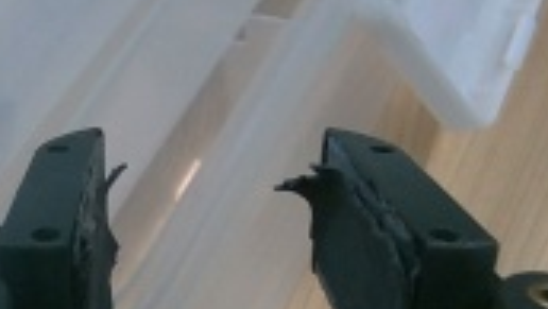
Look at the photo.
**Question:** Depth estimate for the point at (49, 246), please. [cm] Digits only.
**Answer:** 7.4

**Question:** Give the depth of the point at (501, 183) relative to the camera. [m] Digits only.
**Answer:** 0.242

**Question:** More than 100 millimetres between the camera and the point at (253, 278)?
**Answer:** yes

